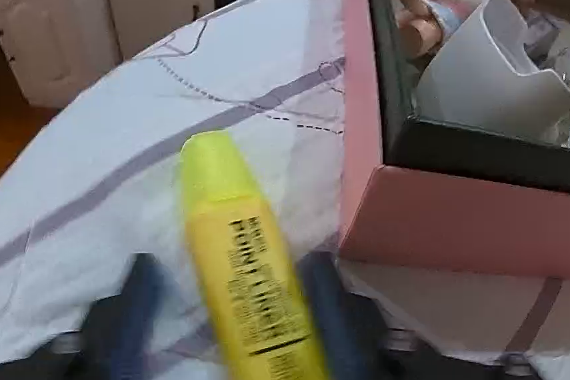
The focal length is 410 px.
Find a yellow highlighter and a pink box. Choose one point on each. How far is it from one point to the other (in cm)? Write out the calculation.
Yellow highlighter: at (259, 311), depth ≈ 9.8 cm
Pink box: at (447, 197), depth ≈ 8.6 cm
Difference in the image plane ≈ 5.2 cm
Depth difference = 9.8 − 8.6 = 1.2 cm
Total distance = √(difference in the image plane² + depth difference²) = √(5.2² + 1.2²) = 5.3 cm
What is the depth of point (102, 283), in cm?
11.2
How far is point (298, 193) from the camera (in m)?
0.132
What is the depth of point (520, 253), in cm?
9.7
